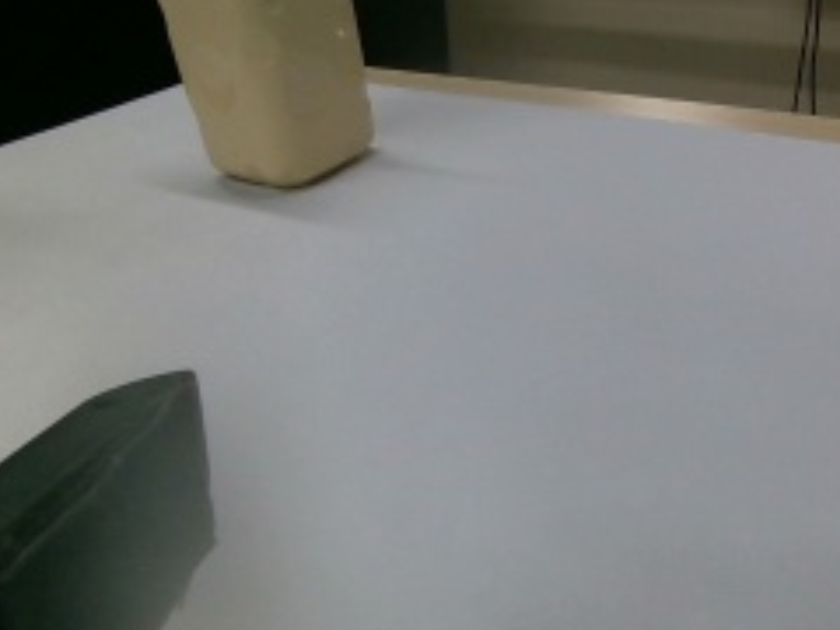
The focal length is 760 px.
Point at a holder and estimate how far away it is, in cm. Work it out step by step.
Location: (271, 71)
Edge pixels: (189, 92), (358, 50)
Span in the image = √((358 - 189)² + (92 - 50)²) = 174 px
True span ≈ 9.6 cm
Depth = focal length · true span / span in the image = 760 · 9.6 / 174 = 41.9 cm
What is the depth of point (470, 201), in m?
0.393
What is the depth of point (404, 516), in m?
0.217
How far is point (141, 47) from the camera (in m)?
0.924
